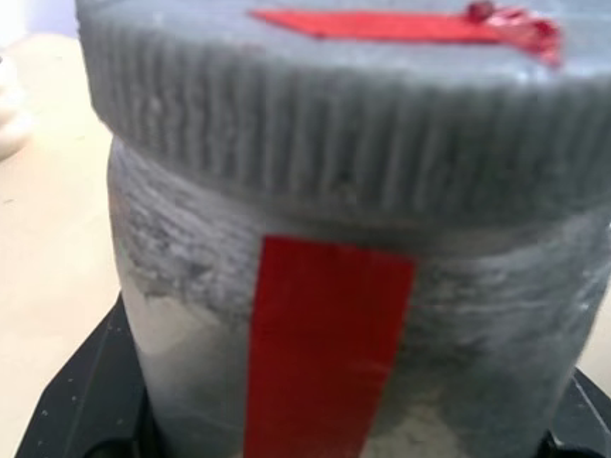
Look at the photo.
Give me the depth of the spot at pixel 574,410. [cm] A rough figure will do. 7
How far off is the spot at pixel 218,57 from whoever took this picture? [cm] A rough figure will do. 5
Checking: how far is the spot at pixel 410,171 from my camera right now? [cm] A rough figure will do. 5
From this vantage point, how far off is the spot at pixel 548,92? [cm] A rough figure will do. 5
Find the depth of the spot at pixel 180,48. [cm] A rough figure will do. 5
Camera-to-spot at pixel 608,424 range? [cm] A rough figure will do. 6
